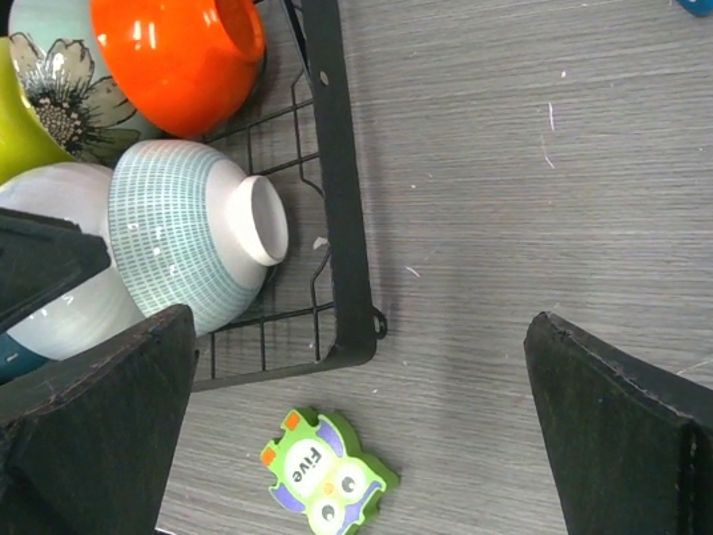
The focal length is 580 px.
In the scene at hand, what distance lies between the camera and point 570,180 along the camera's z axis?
299 mm

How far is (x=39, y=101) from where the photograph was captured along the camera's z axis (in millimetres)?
325

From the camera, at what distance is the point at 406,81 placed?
35.1 centimetres

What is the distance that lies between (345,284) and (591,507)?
184mm

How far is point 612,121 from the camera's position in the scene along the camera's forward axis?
29.4 cm

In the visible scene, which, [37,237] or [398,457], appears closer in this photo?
[37,237]

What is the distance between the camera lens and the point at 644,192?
28.2 centimetres

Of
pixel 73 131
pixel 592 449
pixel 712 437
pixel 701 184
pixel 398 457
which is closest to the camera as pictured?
pixel 712 437

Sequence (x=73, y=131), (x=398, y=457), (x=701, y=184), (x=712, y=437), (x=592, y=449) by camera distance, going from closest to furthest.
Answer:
(x=712, y=437) < (x=592, y=449) < (x=701, y=184) < (x=398, y=457) < (x=73, y=131)

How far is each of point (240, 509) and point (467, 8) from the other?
1.087 ft

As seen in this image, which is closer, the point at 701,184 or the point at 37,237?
the point at 37,237

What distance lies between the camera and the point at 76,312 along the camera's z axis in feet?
0.986

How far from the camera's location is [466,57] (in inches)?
13.25

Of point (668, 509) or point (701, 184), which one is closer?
point (668, 509)

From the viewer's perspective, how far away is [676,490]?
0.077 meters

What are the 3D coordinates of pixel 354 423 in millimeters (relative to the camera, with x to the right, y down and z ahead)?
(-1, 88, 328)

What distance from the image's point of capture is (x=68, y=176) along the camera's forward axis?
12.34 inches

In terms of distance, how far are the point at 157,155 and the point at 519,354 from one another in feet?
0.685

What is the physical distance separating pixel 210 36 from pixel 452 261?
0.600 ft

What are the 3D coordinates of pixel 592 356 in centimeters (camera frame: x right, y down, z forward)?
(4.4, 1.7, 10.7)

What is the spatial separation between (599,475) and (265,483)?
277 mm

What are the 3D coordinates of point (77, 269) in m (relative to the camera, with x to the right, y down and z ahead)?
(-0.101, 0.001, 0.211)

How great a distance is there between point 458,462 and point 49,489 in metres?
0.246
